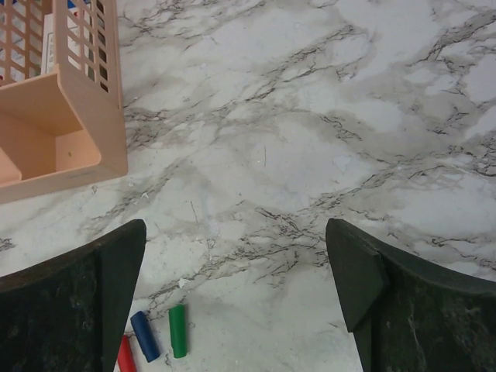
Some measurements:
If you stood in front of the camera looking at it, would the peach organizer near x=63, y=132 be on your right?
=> Yes.
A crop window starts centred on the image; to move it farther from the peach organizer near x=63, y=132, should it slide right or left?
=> Right.
